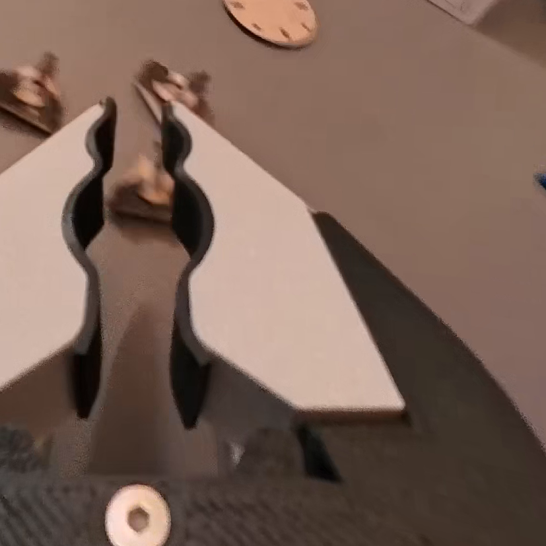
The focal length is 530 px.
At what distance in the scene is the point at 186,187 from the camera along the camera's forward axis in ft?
0.336

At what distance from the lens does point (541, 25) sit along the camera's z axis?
385 mm

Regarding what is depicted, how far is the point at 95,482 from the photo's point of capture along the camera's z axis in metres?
0.057

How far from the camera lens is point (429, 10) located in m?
0.335

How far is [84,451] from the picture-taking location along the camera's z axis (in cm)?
15.9

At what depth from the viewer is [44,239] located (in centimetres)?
8.2

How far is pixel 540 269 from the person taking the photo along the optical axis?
10.99 inches
